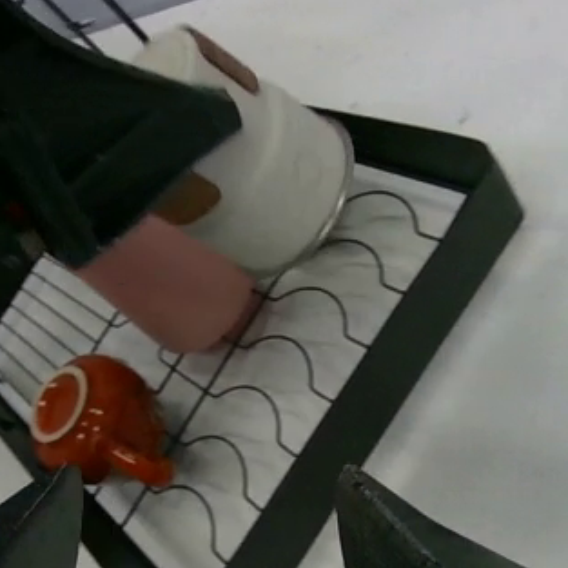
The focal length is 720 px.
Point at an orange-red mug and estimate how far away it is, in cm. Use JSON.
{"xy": [98, 425], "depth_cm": 41.9}
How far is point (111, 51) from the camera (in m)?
0.768
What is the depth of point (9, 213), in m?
0.216
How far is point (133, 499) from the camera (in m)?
0.457
